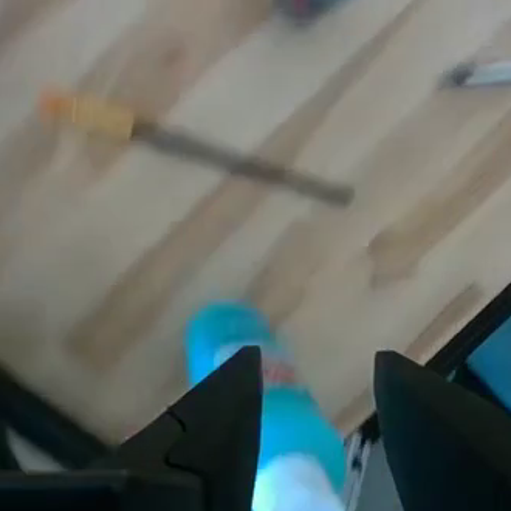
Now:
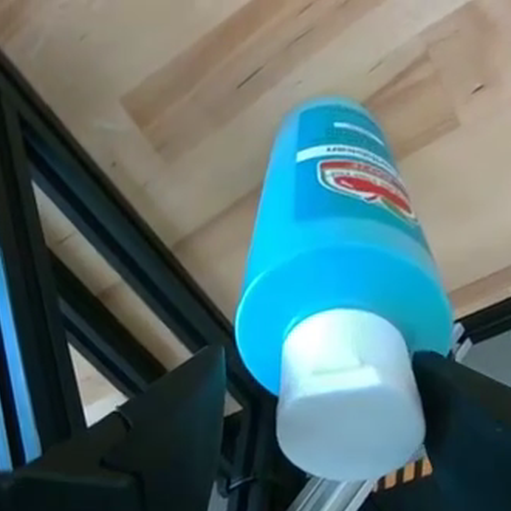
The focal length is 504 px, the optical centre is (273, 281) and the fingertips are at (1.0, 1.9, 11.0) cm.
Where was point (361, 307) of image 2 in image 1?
[293, 450]
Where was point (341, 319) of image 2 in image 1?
[279, 462]
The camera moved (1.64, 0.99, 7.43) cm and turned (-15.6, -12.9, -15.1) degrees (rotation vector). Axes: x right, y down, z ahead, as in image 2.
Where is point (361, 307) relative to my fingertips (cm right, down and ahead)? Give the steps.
Same point in image 1: (293, 450)
Lens distortion: small, but the point shifts too little to triangulate reliably
Depth by eye ≈ 10.4 cm
Right of the camera = (x − centre x) × depth ÷ focal length = (361 − 273) × 10.4 ÷ 504 = 1.8 cm
Down from the camera = (y − centre y) × depth ÷ focal length = (307 − 281) × 10.4 ÷ 504 = 0.5 cm
From the fingertips = (right, down, depth) − fingertips = (1.8, 0.5, 10.4) − (1.0, 1.9, 11.0) = (0.8, -1.4, -0.6) cm
Is that point where the fingertips would close? maybe
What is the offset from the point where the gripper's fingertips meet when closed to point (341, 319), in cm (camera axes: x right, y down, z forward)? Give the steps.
Same point in image 1: (279, 462)
Lens distortion: small, but the point shifts too little to triangulate reliably
Depth by eye ≈ 9.8 cm
Right of the camera = (x − centre x) × depth ÷ focal length = (341 − 273) × 9.8 ÷ 504 = 1.3 cm
Down from the camera = (y − centre y) × depth ÷ focal length = (319 − 281) × 9.8 ÷ 504 = 0.7 cm
From the fingertips = (right, down, depth) − fingertips = (1.3, 0.7, 9.8) − (1.0, 1.9, 11.0) = (0.3, -1.2, -1.2) cm
Is that point where the fingertips would close? maybe
